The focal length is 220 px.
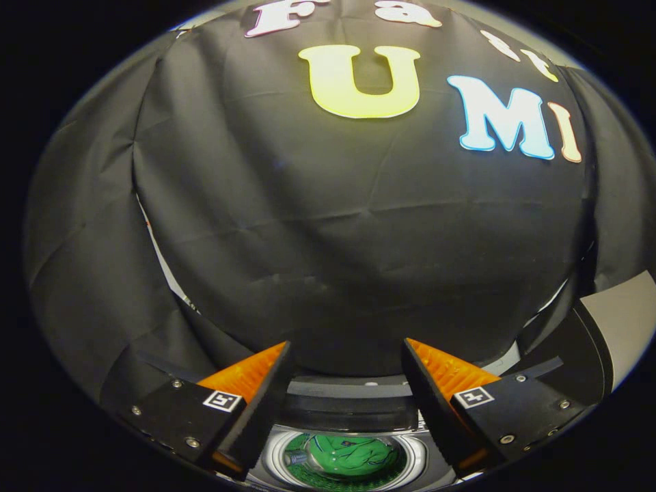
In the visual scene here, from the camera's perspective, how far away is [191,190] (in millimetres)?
458

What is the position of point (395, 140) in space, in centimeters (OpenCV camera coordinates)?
(16.1, -30.7, 48.6)

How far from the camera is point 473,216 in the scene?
21.56 inches

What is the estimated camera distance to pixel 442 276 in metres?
0.626

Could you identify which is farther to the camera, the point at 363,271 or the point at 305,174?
the point at 363,271

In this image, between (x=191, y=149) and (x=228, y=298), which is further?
(x=228, y=298)

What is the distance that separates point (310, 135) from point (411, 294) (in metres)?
0.593

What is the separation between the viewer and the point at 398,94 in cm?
43.1

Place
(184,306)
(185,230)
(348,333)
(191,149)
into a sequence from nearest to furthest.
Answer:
(191,149) → (185,230) → (184,306) → (348,333)

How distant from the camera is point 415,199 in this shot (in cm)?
54.2

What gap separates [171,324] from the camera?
49.1 centimetres

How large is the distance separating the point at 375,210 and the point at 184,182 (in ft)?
1.611

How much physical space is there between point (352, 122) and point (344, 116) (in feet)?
0.096

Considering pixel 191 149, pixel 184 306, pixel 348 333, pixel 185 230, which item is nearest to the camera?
pixel 191 149

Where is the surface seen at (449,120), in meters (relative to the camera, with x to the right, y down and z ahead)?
(0.313, -0.398, 0.448)

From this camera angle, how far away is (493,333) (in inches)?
27.88

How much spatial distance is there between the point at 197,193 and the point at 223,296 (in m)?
0.328

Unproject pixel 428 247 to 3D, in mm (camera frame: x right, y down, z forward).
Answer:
(284, 1, 593)

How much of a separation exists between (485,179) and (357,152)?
379 mm

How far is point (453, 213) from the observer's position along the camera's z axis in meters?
0.551

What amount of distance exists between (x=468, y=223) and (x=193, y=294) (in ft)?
2.757

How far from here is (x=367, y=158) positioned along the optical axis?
19.89 inches
